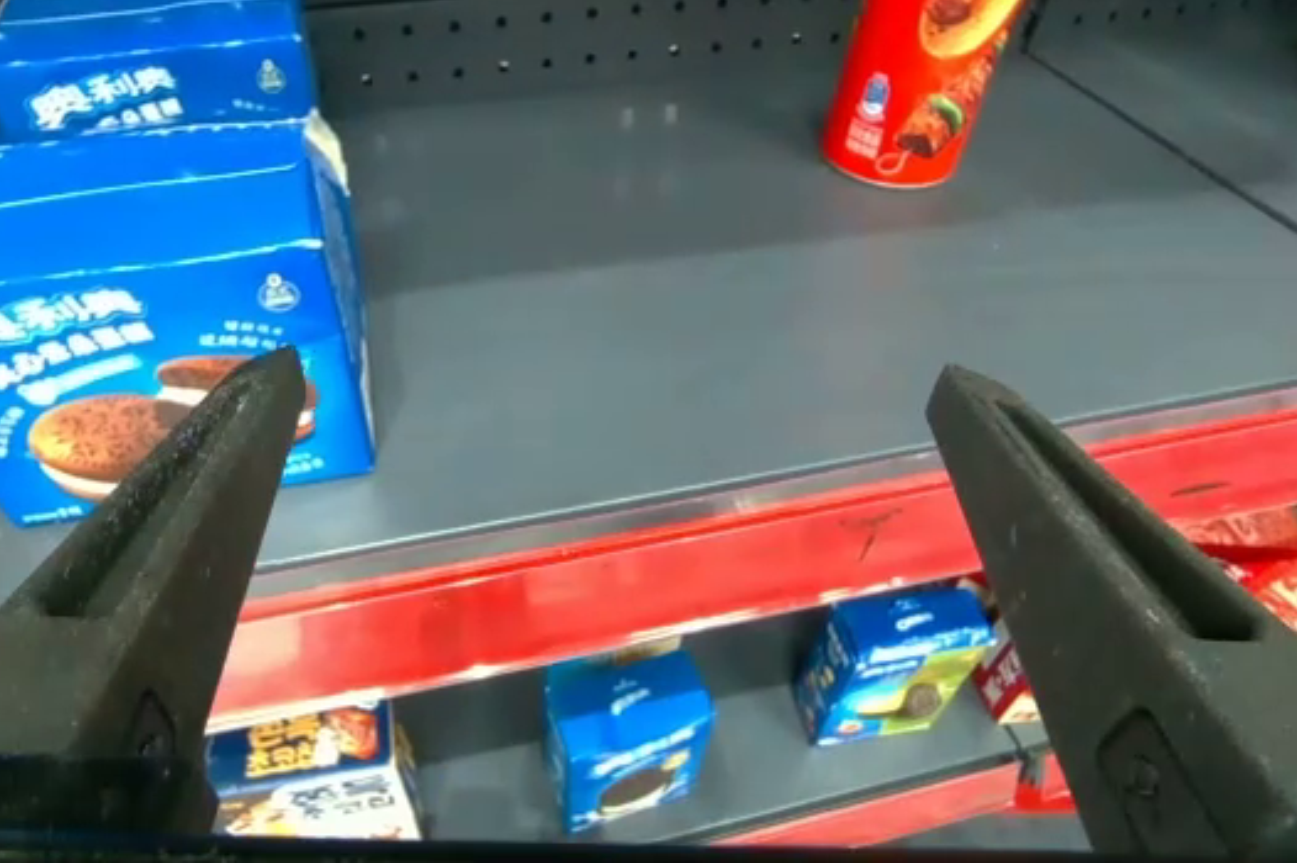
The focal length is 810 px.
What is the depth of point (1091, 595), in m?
0.088
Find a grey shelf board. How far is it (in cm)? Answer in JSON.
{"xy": [676, 311], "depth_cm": 32.4}
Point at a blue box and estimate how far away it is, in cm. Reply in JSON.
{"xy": [90, 267], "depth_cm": 19.4}
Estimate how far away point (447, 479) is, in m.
0.265
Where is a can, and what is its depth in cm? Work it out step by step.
Location: (933, 28)
Edges: (851, 46), (984, 90)
Apparent size = √((984 - 851)² + (90 - 46)²) = 140 px
Actual size ≈ 6.1 cm
Distance = focal length × actual size / apparent size = 810 × 6.1 / 140 = 35.3 cm
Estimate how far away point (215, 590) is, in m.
0.097
